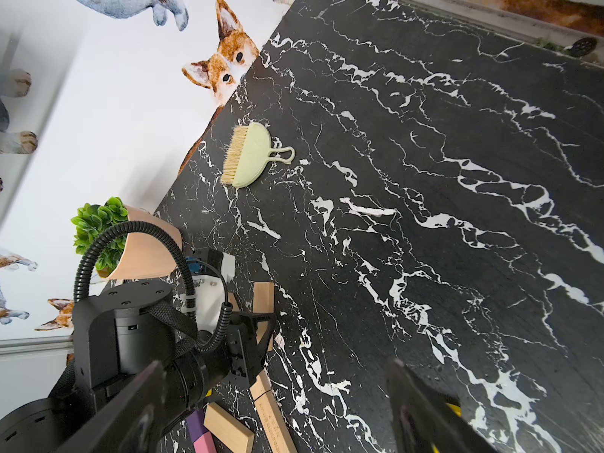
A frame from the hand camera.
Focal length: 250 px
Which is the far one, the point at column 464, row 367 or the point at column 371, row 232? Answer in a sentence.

Checking the point at column 464, row 367 against the point at column 371, row 232, the farther from the camera turns out to be the point at column 371, row 232.

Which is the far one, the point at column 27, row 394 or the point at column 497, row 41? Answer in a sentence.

Checking the point at column 27, row 394 against the point at column 497, row 41, the farther from the camera turns out to be the point at column 27, row 394.

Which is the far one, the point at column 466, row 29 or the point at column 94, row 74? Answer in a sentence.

Checking the point at column 466, row 29 against the point at column 94, row 74, the farther from the camera turns out to be the point at column 94, row 74.

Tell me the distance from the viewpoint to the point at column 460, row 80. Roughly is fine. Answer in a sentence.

The z-distance from the camera to the point at column 460, row 80 is 31 centimeters.

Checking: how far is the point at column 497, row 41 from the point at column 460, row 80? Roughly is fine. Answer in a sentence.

The vector from the point at column 497, row 41 to the point at column 460, row 80 has a length of 5 centimeters.

